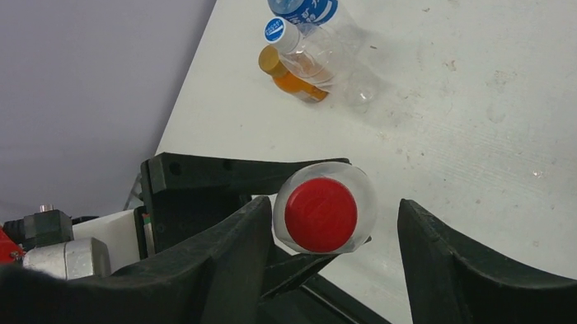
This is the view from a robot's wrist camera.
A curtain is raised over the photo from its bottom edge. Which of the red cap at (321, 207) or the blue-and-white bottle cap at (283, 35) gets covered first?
The red cap.

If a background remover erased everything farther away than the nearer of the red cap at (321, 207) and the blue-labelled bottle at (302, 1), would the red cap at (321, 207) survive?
Yes.

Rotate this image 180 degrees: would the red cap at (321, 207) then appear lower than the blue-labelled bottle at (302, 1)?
No.

